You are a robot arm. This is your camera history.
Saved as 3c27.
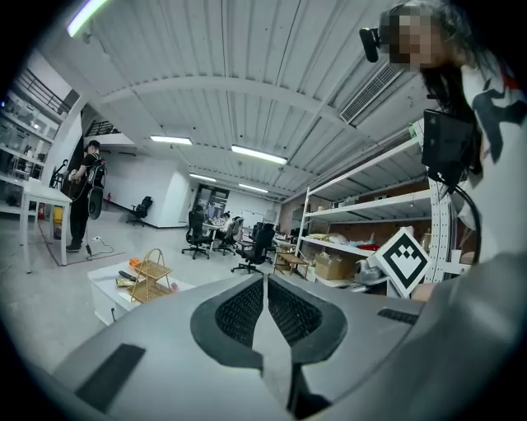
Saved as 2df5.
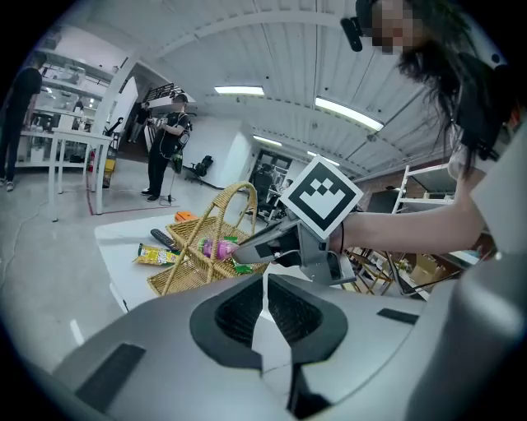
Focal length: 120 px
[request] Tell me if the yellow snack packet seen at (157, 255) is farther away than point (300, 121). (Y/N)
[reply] N
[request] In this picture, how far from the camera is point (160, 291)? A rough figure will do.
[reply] Judging by eye, point (160, 291) is 0.2 m from the camera.
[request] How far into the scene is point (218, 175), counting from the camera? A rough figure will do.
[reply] Along the camera's viewing axis, point (218, 175) is 4.3 m out.
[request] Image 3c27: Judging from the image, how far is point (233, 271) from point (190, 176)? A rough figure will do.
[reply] The vector from point (233, 271) to point (190, 176) has a length of 5.1 m.
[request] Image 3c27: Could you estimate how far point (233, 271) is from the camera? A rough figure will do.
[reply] Point (233, 271) is at a depth of 2.3 m.
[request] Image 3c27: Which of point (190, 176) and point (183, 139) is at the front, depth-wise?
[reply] From the camera's viewpoint, the closer of point (190, 176) and point (183, 139) is point (183, 139).
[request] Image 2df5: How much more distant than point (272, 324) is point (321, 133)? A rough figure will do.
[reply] Point (321, 133) sits deeper in the scene than point (272, 324), by 2.8 m.
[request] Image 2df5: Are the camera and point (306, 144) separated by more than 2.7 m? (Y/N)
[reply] Y
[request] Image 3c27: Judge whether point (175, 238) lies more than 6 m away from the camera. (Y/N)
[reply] N
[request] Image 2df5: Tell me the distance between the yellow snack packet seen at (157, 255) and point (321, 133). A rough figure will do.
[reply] The yellow snack packet seen at (157, 255) and point (321, 133) sit about 4.2 m from each other.
